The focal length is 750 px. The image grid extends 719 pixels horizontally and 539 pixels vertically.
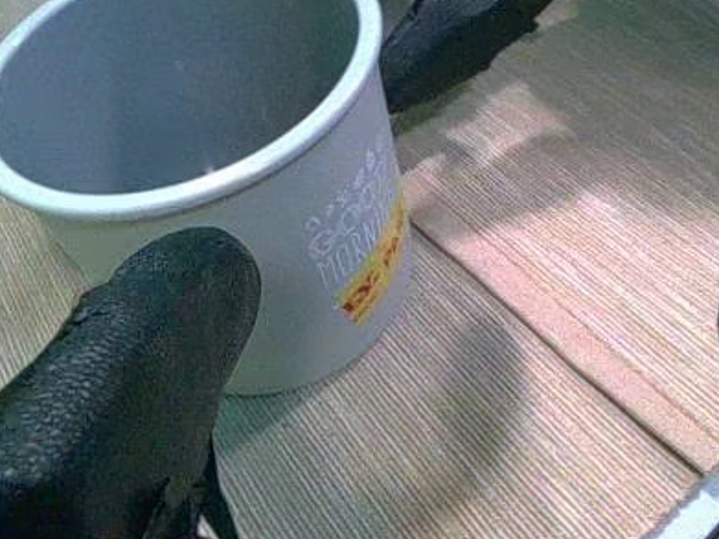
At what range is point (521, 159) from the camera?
0.230 metres

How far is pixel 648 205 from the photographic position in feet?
0.697

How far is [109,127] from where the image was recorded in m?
0.179

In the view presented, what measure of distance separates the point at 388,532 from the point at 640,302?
87mm

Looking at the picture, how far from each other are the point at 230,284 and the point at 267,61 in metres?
0.103

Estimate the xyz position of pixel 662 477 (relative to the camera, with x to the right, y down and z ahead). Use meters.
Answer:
(0.071, 0.048, 0.173)

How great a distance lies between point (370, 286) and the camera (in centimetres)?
17.5

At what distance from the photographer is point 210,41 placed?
180 mm

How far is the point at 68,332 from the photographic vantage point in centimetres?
7.5

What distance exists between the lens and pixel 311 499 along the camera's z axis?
18.6cm

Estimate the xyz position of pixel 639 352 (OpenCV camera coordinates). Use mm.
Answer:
(72, 21, 190)

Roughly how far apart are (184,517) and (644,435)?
132 mm

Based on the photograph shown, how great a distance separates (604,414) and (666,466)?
0.72 inches

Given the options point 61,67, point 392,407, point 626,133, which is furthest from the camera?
point 626,133

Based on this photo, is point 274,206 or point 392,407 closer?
point 274,206

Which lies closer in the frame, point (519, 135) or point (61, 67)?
point (61, 67)

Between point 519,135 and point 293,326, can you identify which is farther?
point 519,135

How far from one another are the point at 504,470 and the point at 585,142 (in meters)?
0.106

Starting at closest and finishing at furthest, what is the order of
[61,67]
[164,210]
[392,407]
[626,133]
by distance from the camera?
1. [164,210]
2. [61,67]
3. [392,407]
4. [626,133]

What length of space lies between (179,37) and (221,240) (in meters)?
0.099

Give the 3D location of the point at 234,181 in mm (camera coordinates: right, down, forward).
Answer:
(-20, -15, 125)

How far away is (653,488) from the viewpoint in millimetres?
172

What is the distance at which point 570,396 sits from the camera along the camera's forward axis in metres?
0.187
